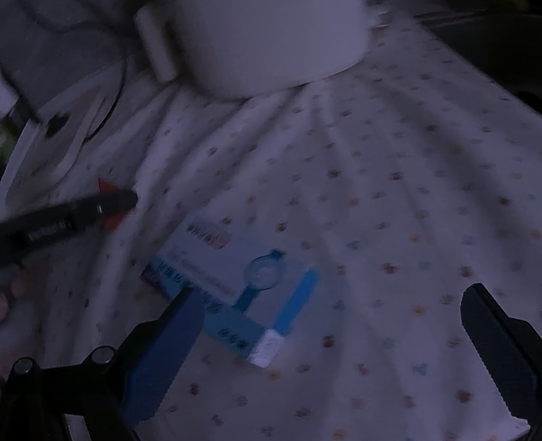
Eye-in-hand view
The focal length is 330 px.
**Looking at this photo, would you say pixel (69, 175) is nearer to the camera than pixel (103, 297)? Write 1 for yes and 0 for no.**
0

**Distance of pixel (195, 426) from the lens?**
16.4cm

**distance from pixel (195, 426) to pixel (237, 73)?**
29.8cm

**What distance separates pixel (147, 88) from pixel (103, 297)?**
32.1cm

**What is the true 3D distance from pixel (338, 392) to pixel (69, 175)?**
39.0cm

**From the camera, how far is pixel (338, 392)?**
15.2cm

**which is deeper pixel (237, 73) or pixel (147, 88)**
pixel (147, 88)

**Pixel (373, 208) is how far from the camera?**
20.9cm

